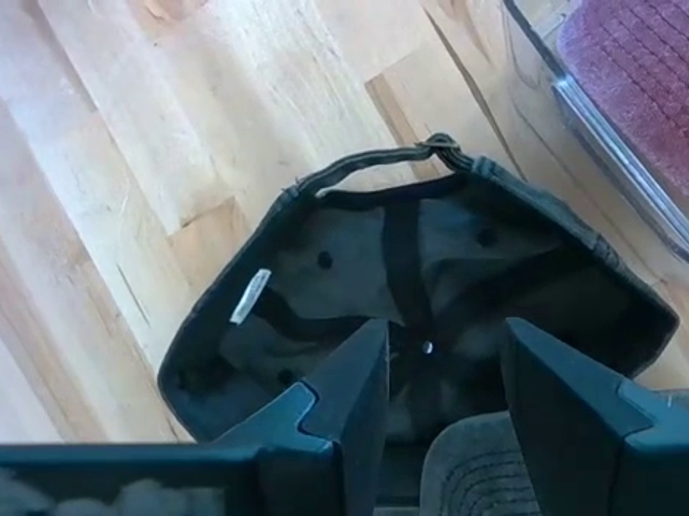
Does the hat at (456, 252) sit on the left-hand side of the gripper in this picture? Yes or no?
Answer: no
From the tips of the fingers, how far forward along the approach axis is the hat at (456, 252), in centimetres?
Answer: 12.3
